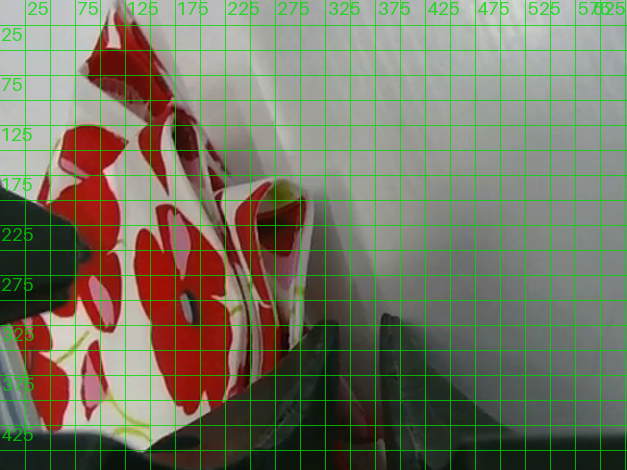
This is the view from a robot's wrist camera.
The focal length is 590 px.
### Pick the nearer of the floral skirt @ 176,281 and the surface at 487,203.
surface at 487,203

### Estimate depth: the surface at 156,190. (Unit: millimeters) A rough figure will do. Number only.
178

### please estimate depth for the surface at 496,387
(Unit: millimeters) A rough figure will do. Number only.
121

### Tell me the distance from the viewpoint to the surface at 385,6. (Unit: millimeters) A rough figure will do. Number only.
124

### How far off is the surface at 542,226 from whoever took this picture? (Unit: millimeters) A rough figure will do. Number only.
108

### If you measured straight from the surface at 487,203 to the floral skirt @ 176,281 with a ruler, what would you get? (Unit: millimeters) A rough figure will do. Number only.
98

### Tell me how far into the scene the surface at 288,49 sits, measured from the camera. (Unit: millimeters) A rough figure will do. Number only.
147

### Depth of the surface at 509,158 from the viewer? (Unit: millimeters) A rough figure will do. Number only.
110

